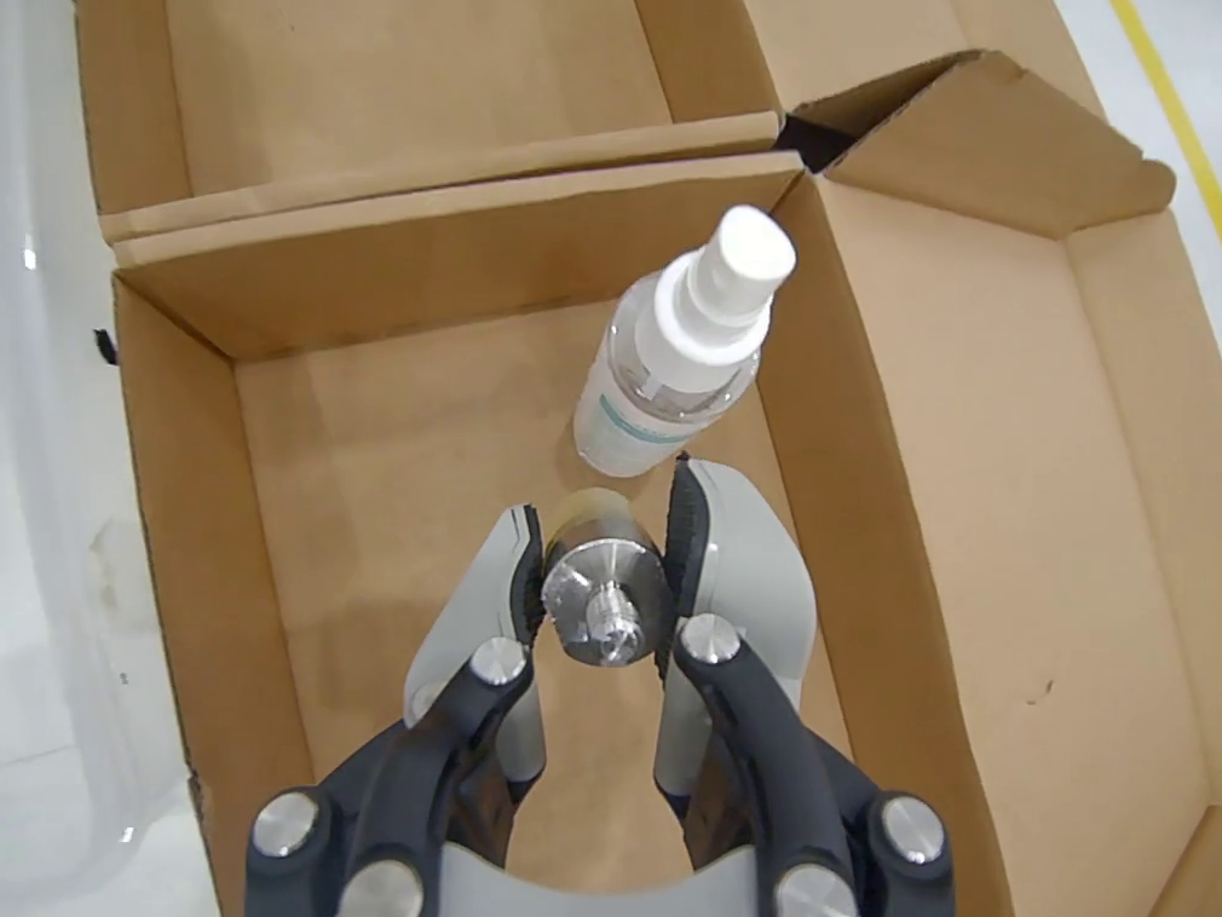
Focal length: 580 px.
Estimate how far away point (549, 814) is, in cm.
21.5
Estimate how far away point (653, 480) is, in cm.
23.5
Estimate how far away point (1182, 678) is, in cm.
27.5
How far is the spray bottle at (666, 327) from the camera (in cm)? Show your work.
Actual size ≈ 3.7 cm
Edge pixels: (627, 289), (737, 398)
Apparent size = √((737 − 627)² + (398 − 289)²) = 155 px
Depth = focal length × actual size ÷ apparent size = 580 × 3.7 ÷ 155 = 13.8 cm
